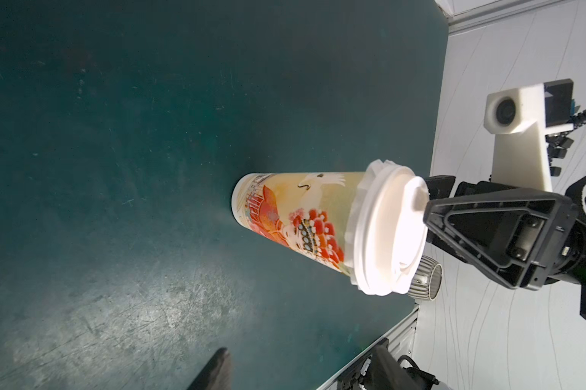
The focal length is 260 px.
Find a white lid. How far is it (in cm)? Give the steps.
Location: (387, 229)
Edges: (373, 294), (400, 166)
Size in pixels = √((400 − 373)² + (294 − 166)²) = 131 px
Physical size ≈ 7.7 cm
Distance = focal length × physical size / size in pixels = 260 × 7.7 / 131 = 15.3 cm
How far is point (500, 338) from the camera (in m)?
0.628
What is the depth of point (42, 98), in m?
0.166
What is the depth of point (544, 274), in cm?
18.2
